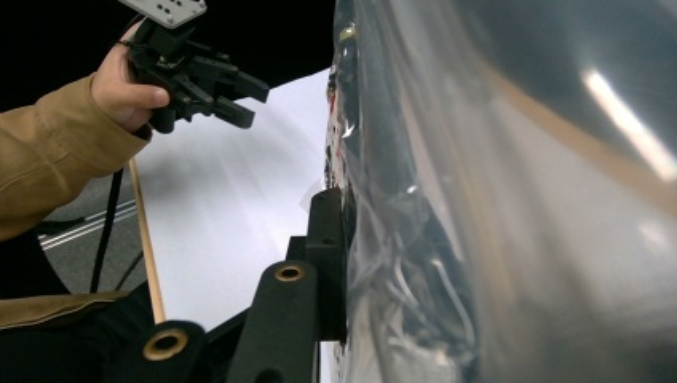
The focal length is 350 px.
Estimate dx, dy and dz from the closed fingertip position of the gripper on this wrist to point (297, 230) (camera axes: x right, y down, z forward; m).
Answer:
(-0.054, 0.037, 0.276)

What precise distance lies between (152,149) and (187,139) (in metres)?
0.053

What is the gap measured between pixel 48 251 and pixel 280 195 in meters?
1.356

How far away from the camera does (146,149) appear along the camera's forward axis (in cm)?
52.1

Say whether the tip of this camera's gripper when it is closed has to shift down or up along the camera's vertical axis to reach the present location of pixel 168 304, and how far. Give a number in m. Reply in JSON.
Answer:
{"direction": "down", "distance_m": 0.108}

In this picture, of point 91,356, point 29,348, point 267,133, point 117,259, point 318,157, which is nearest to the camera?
point 29,348

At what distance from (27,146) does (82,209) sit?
1.286 m

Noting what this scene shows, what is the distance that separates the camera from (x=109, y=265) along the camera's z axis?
4.040 feet

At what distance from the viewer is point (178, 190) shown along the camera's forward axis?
454mm

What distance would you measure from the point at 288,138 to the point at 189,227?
185mm

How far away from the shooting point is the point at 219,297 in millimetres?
348

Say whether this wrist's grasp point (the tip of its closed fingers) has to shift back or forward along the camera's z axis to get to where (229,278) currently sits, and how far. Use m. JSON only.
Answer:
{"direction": "forward", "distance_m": 0.249}

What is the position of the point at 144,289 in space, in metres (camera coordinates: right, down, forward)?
(-0.261, 0.132, 0.465)

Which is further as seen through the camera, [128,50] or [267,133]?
[267,133]

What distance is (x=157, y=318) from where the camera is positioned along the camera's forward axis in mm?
350

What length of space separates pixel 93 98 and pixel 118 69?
0.130ft

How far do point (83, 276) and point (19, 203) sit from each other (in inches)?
41.13

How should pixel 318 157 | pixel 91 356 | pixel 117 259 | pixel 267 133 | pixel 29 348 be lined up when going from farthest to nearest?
pixel 117 259
pixel 267 133
pixel 318 157
pixel 91 356
pixel 29 348

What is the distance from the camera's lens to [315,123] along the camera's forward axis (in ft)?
1.712

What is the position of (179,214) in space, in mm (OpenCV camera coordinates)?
(-195, 29, 427)

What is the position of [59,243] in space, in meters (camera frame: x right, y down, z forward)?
(-1.060, 0.198, 1.313)

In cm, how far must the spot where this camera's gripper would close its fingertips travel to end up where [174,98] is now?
31.6

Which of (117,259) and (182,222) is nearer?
(182,222)

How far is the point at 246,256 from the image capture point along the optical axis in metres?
0.375

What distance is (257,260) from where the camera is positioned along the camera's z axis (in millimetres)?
369

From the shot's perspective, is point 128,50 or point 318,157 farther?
point 318,157

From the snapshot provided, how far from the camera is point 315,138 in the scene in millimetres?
498
